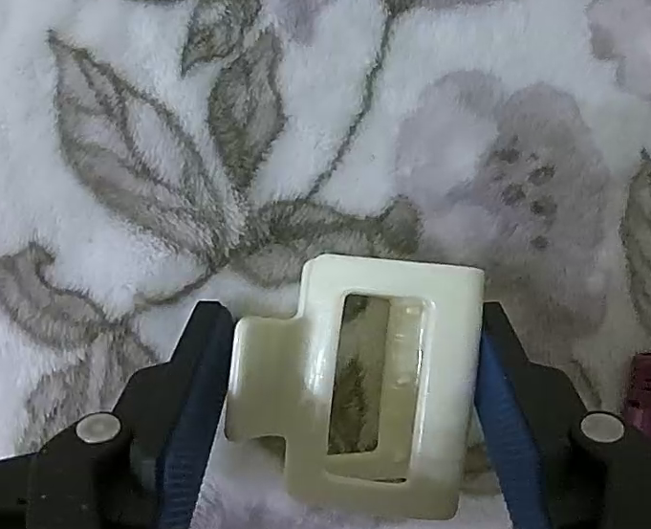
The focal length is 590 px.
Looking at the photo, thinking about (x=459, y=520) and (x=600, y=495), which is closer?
(x=600, y=495)

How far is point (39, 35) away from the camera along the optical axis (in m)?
0.119

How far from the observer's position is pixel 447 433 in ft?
0.363

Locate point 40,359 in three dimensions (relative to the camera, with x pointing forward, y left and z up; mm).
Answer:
(122, 64, -23)

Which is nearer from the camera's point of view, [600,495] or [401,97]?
[600,495]

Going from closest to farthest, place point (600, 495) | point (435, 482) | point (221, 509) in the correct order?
point (600, 495) < point (435, 482) < point (221, 509)

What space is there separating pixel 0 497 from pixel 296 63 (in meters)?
0.109

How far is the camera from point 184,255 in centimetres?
12.8

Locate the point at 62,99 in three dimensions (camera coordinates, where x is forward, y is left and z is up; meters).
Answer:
(0.121, 0.061, 0.036)

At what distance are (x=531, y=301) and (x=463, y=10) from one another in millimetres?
77

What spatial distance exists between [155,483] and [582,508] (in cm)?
5.9

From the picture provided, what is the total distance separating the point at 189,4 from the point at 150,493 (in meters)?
0.106

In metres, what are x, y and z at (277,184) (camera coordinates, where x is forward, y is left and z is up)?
(0.131, 0.011, 0.018)

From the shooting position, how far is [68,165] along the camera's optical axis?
0.122 m

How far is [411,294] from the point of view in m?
0.115

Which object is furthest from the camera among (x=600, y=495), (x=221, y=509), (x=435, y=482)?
(x=221, y=509)

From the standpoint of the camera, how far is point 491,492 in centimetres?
14.3

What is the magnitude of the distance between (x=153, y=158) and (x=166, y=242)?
19 millimetres

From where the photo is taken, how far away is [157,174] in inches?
4.95

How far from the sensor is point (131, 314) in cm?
12.6

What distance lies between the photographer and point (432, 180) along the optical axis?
13.8 centimetres

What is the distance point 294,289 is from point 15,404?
72 millimetres

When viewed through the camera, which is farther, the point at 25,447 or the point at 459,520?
the point at 459,520
